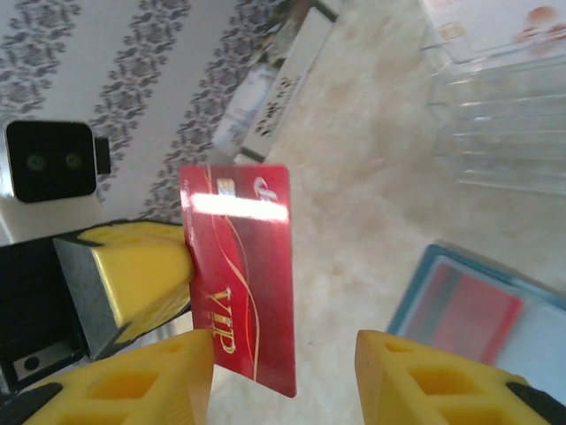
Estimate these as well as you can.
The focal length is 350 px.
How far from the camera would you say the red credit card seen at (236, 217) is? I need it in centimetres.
approximately 12.8 centimetres
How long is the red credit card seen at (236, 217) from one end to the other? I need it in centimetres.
approximately 8.4 centimetres
